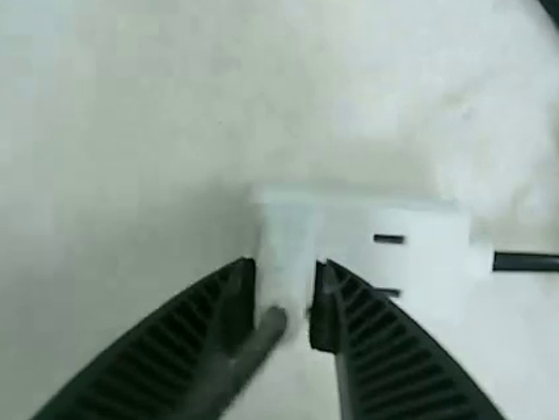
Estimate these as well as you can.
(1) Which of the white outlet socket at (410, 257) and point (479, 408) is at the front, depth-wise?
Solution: point (479, 408)
